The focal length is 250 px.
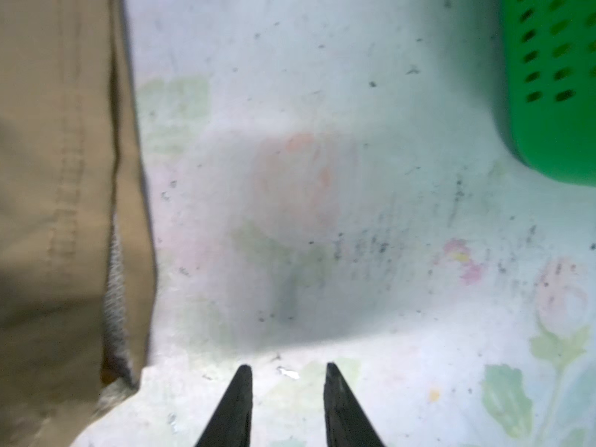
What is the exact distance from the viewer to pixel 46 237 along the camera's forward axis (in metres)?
0.091

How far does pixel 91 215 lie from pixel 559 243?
0.227 metres

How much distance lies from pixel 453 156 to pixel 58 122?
0.561ft

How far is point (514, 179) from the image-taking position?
13.4cm

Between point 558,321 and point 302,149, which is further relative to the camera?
point 558,321

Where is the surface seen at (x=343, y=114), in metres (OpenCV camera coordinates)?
(0.020, -0.046, 0.117)

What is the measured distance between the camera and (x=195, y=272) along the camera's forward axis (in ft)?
0.362

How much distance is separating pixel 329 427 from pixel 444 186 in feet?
0.364

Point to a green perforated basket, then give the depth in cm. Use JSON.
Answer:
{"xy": [574, 97], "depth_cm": 9.6}

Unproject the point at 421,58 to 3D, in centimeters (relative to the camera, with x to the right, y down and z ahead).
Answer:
(5.6, -7.1, 12.1)

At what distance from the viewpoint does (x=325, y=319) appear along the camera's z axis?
12.3cm

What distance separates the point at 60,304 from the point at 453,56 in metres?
0.198

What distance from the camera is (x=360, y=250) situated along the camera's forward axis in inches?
4.85

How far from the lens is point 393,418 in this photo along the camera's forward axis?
132 mm

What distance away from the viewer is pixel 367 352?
0.128m

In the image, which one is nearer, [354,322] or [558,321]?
[354,322]

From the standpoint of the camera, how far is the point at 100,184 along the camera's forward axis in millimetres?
95

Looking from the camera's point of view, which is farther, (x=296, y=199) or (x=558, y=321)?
(x=558, y=321)

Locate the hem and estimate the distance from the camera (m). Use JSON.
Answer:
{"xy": [17, 193], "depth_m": 0.089}
